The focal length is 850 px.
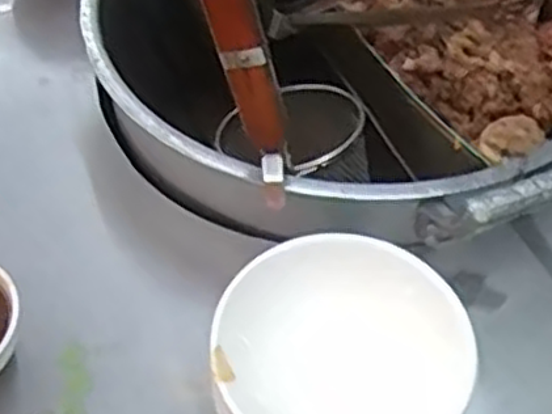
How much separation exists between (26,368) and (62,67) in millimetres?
298

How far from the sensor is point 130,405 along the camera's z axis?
588 mm

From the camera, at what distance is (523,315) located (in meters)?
0.637

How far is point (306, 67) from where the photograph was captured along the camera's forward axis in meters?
0.798

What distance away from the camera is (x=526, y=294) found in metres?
0.647

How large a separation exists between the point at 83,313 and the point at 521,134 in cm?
36.1

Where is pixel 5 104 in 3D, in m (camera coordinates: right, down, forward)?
(-0.248, -0.093, 0.758)

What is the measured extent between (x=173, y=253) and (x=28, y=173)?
0.516ft

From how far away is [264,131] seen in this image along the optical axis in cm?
59.2

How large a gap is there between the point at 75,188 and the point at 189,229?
0.114 meters

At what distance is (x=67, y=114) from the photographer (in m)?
0.761

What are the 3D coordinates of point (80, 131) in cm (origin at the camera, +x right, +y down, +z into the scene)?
(-17.6, -6.7, 75.4)

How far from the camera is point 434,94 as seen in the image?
80.1 cm

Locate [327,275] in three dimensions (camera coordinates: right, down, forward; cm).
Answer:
(3.0, 4.1, 53.3)

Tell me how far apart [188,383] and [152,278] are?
0.099 meters

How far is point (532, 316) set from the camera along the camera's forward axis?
636 millimetres

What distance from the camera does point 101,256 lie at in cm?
67.9

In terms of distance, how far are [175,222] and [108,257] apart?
60 millimetres
